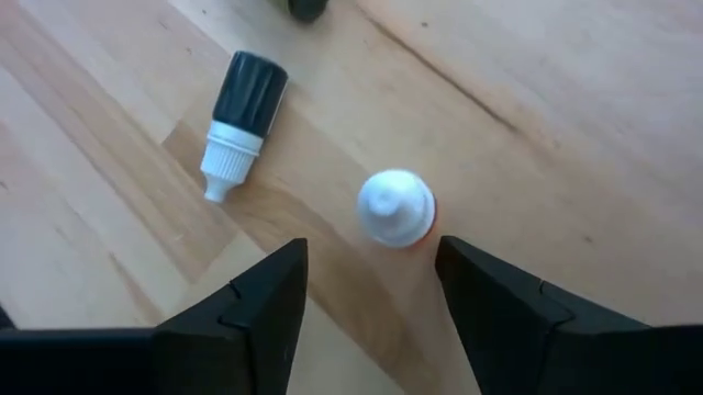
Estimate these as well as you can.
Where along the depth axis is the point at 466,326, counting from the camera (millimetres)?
~90 mm.
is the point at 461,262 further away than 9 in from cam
No.
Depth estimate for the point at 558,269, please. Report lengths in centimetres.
~9.1 cm.
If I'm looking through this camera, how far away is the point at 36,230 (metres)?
~0.121 m.
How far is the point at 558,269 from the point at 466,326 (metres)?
~0.028 m.
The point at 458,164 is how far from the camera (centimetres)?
~9.7 cm.
